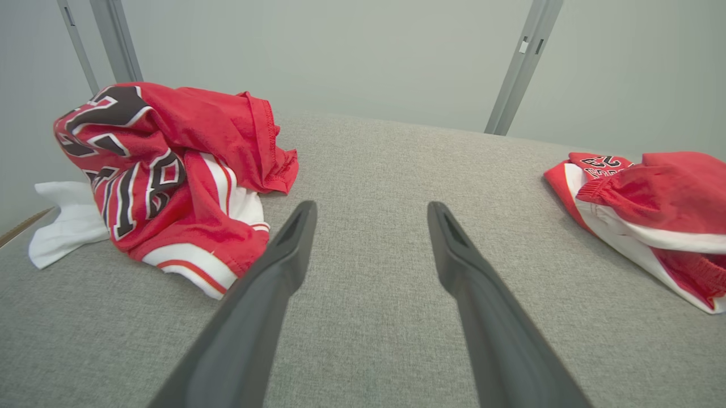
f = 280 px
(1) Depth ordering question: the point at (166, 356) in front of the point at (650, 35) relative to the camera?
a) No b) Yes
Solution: b
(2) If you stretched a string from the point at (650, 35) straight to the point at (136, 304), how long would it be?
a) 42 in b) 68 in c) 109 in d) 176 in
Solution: a
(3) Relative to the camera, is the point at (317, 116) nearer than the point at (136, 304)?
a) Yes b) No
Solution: b
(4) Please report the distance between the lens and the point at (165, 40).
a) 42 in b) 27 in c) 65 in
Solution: b
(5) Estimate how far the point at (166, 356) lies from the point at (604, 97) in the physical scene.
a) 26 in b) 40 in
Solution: b
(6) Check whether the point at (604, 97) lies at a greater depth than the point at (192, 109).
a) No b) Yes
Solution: b
